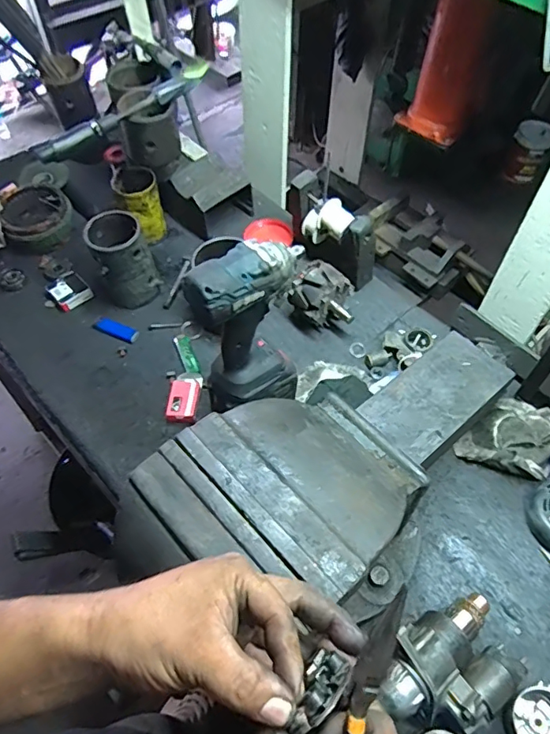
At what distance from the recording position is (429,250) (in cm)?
117.7

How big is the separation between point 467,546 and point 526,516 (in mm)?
101

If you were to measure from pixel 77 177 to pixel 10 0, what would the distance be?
0.965 ft

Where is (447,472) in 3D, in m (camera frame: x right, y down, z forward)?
(0.249, 0.155, 0.730)

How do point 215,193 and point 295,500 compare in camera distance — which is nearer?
point 295,500

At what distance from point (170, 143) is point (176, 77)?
9.9cm

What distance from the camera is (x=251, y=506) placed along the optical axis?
42.1 centimetres

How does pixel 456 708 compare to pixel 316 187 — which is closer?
pixel 456 708

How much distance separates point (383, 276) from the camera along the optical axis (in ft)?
4.10

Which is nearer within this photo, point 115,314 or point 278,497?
point 278,497

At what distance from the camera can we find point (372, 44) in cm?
117.8

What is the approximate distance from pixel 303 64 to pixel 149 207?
5.670ft

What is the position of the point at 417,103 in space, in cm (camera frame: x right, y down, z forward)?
(26.1, -47.4, 97.7)

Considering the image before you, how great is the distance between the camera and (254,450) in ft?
1.50

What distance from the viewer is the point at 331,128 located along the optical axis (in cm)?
140.3

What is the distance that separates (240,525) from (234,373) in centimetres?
28.0

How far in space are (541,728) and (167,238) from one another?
0.96 m

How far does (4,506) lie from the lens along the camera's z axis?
1.56m

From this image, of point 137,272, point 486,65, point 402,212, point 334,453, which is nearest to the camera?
point 334,453

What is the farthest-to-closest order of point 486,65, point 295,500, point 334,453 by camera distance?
point 486,65 > point 334,453 > point 295,500

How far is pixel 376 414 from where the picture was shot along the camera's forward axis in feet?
2.01

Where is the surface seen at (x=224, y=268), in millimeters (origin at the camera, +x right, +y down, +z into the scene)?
(-53, -102, 560)

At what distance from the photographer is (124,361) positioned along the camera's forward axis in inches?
33.73
